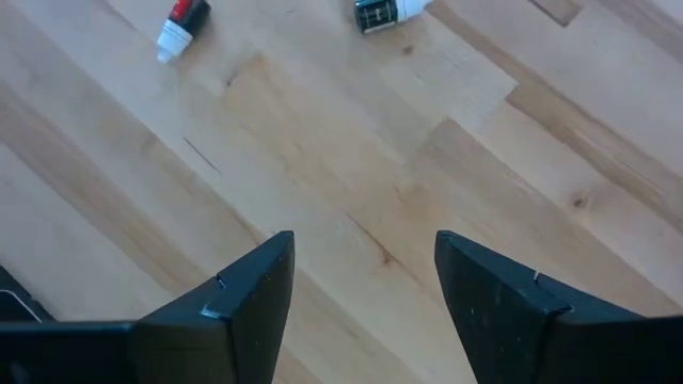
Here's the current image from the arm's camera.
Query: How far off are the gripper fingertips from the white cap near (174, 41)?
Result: About 198 millimeters
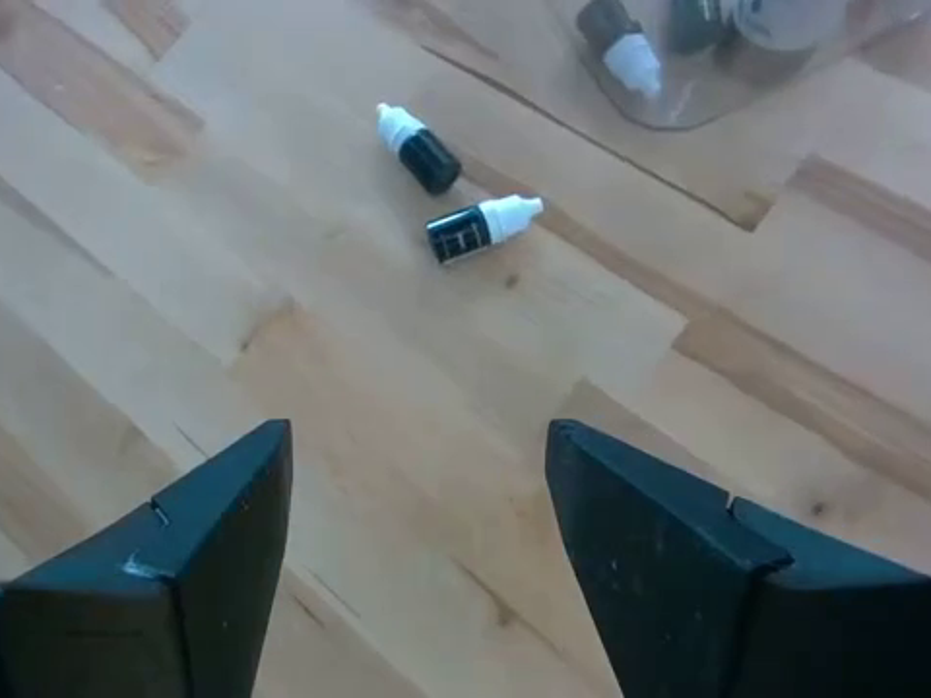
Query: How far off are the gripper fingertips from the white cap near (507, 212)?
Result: About 171 millimeters
